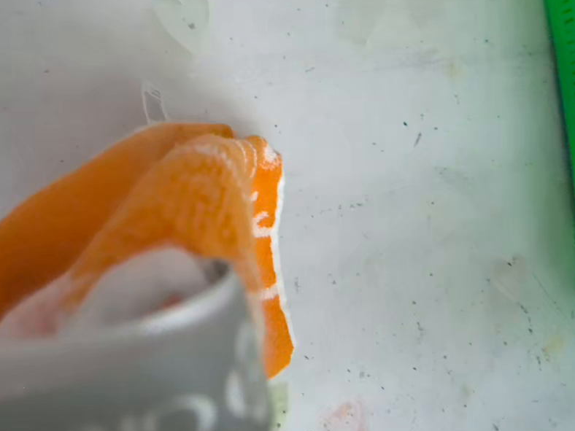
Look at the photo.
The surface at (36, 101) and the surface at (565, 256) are 410 mm apart.
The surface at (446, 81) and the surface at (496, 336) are 173 mm apart.
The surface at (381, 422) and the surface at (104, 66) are 266 mm apart.
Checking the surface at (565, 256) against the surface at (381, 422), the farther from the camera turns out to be the surface at (565, 256).
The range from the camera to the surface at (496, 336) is 407 mm.
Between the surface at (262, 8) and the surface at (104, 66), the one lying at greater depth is the surface at (262, 8).
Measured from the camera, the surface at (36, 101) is 220 mm away.
